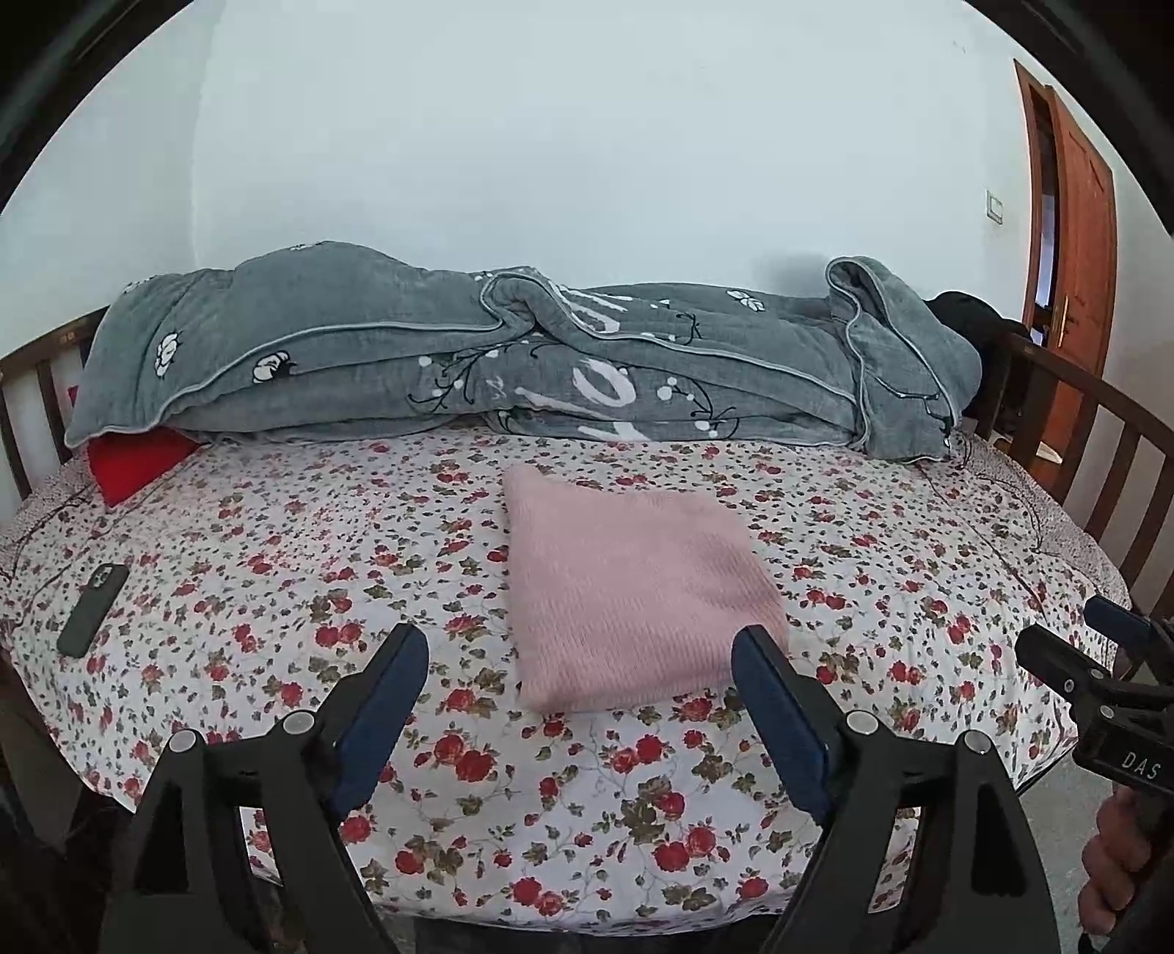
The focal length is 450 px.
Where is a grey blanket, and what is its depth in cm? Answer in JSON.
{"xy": [328, 339], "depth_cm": 54.5}
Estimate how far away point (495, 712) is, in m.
0.280
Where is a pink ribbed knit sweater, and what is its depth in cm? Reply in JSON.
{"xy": [633, 594], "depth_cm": 30.8}
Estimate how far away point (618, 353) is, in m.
0.650
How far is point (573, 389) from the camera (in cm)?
63.3
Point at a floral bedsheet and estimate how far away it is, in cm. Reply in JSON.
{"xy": [275, 564], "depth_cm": 39.0}
